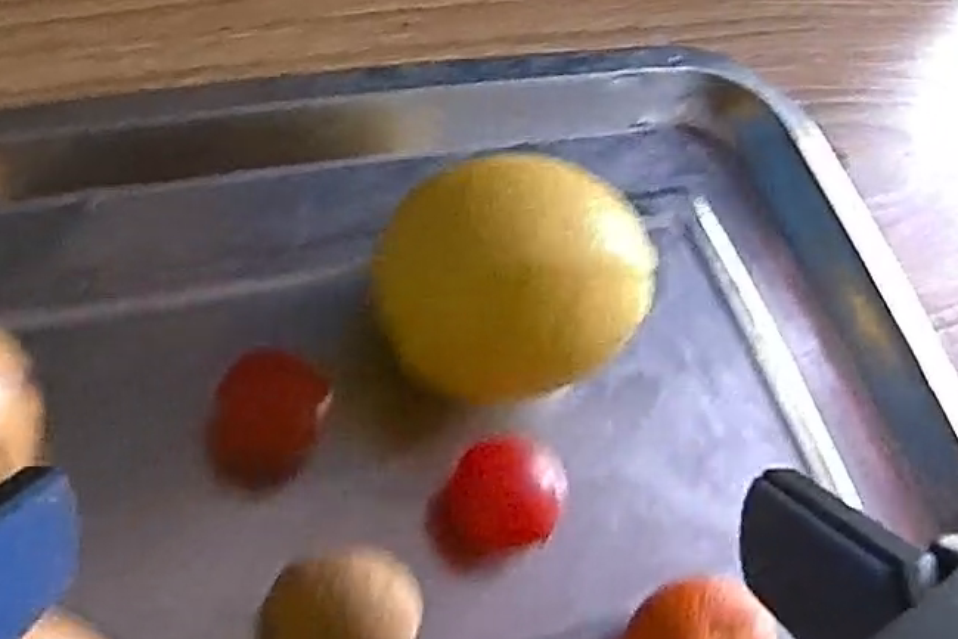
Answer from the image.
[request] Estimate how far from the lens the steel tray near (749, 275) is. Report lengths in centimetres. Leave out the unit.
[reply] 29.4
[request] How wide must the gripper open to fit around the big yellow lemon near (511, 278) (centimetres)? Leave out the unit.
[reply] 6.2
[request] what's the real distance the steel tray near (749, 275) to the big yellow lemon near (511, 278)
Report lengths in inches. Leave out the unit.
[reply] 4.1
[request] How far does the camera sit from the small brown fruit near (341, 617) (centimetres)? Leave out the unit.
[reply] 19.8
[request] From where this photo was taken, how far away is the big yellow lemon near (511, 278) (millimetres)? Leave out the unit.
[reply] 221
